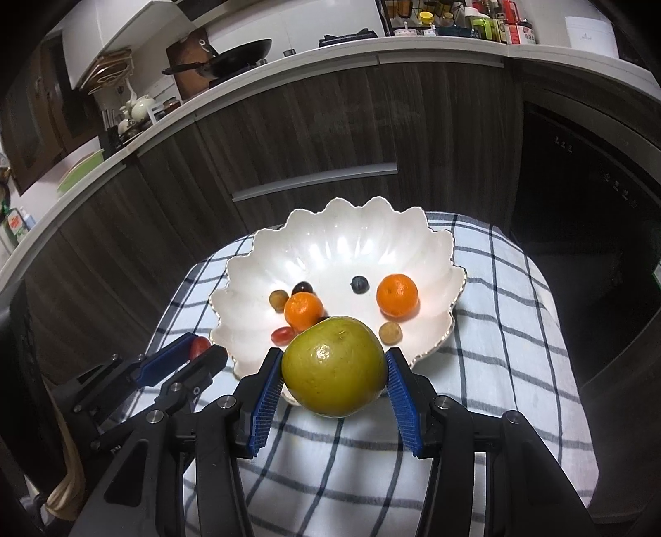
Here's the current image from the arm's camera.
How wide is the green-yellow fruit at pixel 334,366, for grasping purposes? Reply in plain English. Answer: Probably around 0.044 metres.
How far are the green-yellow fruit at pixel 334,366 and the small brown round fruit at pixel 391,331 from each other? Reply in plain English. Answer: That's roughly 0.160 metres.
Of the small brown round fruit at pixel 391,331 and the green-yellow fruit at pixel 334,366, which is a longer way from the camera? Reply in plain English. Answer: The small brown round fruit, it's more distant.
